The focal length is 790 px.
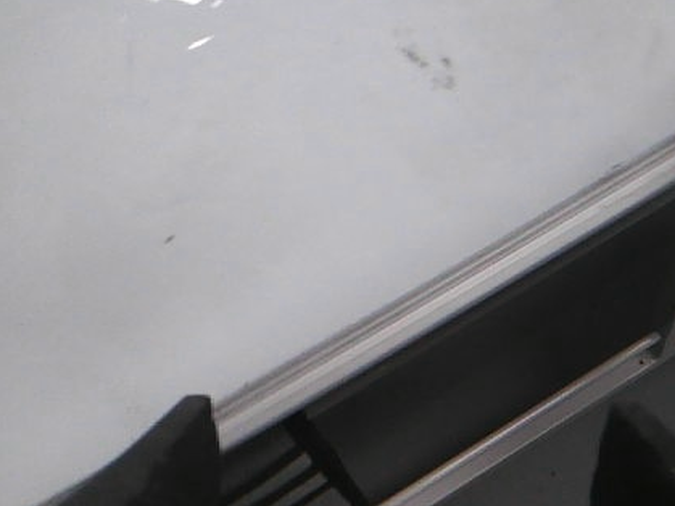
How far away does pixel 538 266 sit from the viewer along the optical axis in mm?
324

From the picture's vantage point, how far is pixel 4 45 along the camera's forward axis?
249mm

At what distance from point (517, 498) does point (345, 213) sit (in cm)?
88.8

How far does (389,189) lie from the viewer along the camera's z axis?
0.301 meters

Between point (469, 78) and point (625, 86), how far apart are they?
70 mm

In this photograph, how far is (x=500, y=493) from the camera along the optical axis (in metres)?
1.086

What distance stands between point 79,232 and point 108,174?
2.2 cm

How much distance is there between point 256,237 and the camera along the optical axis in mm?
292

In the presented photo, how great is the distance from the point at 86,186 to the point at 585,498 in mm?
962

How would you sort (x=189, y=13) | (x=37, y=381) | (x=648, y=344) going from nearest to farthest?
(x=189, y=13) → (x=37, y=381) → (x=648, y=344)

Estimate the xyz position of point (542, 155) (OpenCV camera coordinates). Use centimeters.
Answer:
(8.3, -3.9, 31.4)

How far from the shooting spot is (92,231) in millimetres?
274

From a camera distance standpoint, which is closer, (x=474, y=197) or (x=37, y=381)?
(x=37, y=381)

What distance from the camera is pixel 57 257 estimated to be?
0.897 ft

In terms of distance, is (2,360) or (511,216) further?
(511,216)

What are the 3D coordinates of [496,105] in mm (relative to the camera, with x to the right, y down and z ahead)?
(62, -57, 302)

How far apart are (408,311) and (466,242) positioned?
0.037 metres

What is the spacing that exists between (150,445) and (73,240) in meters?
0.191

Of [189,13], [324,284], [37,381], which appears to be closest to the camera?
[189,13]

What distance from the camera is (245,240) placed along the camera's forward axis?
0.291 metres

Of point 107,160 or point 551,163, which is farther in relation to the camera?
point 551,163

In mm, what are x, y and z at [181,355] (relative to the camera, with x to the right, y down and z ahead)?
(-57, 37, 300)

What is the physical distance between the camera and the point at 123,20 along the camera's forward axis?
25.5 cm
